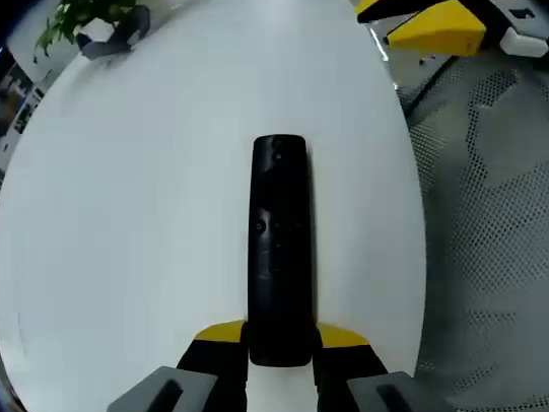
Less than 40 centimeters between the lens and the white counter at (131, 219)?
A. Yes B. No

A.

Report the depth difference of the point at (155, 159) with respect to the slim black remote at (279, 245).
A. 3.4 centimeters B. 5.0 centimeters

B.

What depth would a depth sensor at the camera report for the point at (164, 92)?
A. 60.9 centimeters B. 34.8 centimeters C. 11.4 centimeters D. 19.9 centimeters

D.

